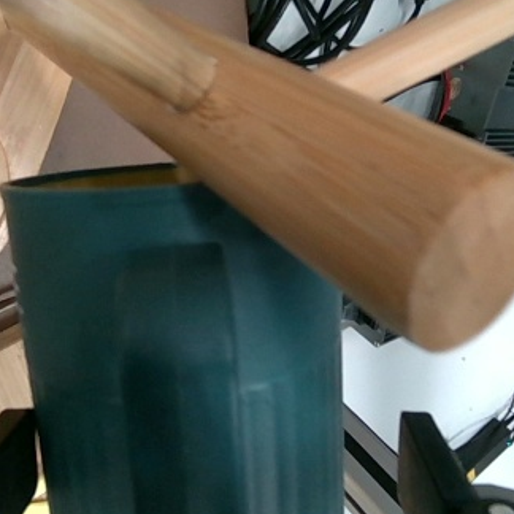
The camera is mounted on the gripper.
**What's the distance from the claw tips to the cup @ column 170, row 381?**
6.7 centimeters

